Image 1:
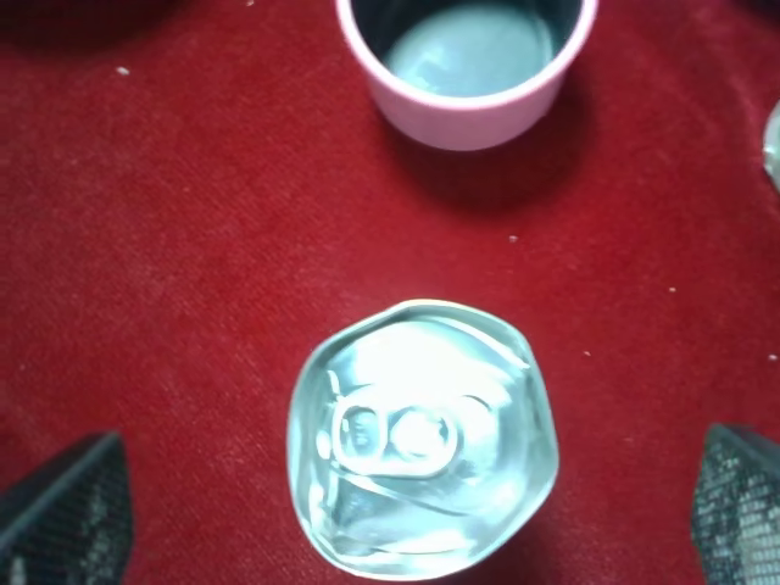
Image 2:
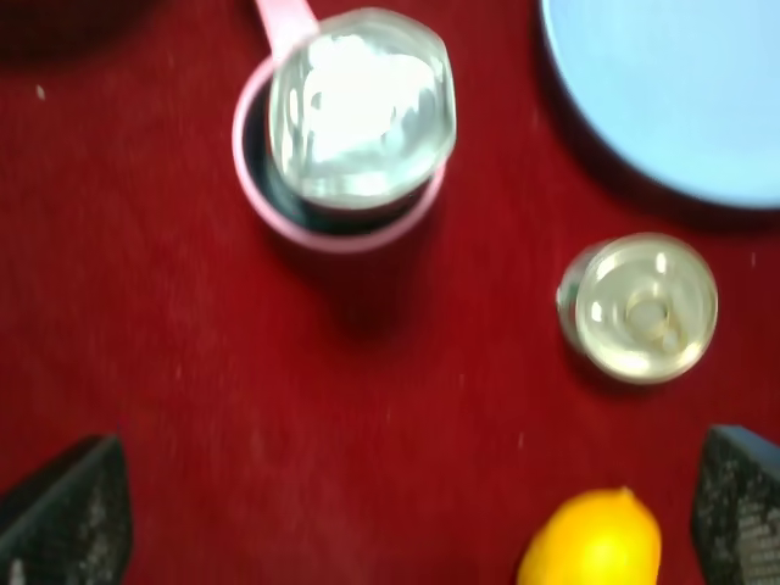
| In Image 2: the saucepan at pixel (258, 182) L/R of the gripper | left |
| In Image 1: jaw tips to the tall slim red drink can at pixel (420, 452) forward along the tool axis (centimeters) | 1.9 |
